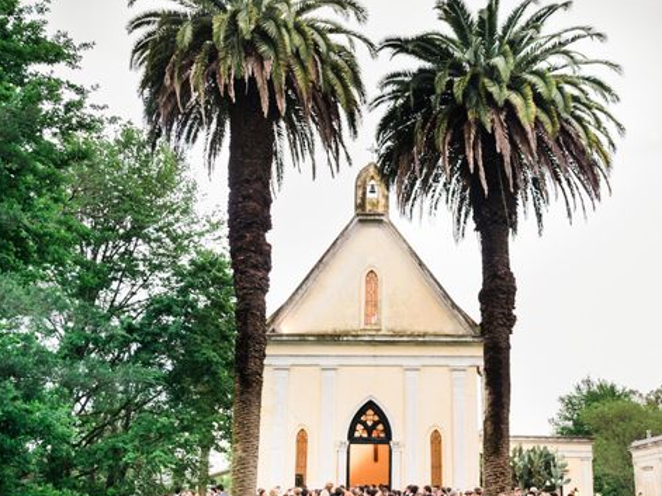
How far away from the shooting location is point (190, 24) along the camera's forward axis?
1948cm

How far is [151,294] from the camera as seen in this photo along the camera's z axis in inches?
1148

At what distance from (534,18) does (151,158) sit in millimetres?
15220

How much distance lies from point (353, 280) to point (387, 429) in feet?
17.9

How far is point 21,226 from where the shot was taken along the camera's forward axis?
41.2 feet

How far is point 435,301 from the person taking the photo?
28102 millimetres

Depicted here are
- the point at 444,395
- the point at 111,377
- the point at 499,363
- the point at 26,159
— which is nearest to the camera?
the point at 111,377

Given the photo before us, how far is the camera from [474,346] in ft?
89.1

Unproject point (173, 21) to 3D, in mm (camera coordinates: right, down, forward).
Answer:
(-4093, -5904, 20818)

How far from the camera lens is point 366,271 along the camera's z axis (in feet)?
93.9

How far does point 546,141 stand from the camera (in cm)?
2018

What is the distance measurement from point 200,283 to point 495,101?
12.9 m

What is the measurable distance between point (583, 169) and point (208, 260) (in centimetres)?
1369

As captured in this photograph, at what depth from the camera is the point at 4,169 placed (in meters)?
12.5

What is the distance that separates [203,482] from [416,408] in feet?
31.5

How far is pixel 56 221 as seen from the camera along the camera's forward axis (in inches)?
625

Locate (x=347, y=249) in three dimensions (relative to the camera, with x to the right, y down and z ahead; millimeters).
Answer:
(636, 53, 29082)

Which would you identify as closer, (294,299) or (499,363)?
(499,363)

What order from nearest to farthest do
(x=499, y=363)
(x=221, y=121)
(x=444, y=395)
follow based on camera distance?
(x=499, y=363) → (x=221, y=121) → (x=444, y=395)

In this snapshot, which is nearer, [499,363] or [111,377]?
[111,377]

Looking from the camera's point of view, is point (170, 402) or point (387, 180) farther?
point (170, 402)

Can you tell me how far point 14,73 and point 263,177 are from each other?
699cm

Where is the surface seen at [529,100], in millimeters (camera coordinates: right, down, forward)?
(4929, -3672, 19255)
